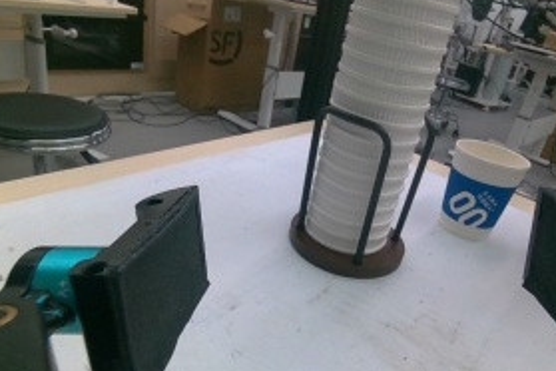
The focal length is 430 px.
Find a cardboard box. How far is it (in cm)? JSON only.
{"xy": [222, 42], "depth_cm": 243.7}
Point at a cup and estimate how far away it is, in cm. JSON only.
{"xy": [489, 170], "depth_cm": 42.7}
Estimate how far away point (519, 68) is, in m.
4.459
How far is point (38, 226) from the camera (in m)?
0.331
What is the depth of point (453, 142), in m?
3.227
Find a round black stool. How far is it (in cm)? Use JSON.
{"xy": [42, 124], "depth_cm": 100.1}
